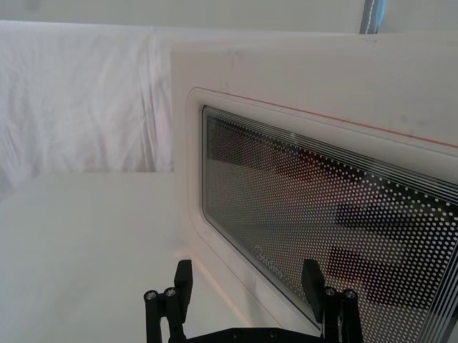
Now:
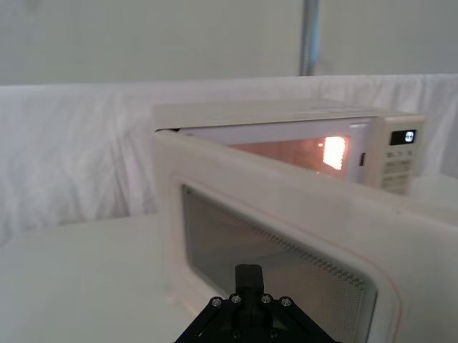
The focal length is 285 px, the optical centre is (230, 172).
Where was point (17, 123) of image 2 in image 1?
[51, 62]
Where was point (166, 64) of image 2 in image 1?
[210, 21]
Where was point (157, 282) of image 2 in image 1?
[169, 236]
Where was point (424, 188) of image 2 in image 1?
out of view
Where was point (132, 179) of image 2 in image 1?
[161, 134]
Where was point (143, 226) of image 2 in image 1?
[166, 182]
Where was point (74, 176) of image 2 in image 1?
[103, 124]
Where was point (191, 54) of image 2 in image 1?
[238, 11]
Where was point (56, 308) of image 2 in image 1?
[59, 245]
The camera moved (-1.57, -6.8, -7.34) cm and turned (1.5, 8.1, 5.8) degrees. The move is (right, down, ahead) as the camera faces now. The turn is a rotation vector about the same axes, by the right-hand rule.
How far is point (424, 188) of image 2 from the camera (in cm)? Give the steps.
In image 1: out of view, so can't triangulate
Depth by eye ≈ 82.6 cm
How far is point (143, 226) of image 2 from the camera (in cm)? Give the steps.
In image 1: (166, 182)
Lens distortion: small
With the camera's turn undone = (166, 182) rotated by (-1.5, -8.1, -5.8) degrees = (124, 199)
Shift in y = 199 − 226 = -27 px
Pixels from centre = 199 − 172 = 27 px
Depth = (focal length × move down − pixels from centre × move ahead) / shift = (285 × (-6.8) − 27 × (-7.34)) / (-27) = (-1938 − (-198.18)) / (-27) = -1739.82 / (-27) = 64.4 cm
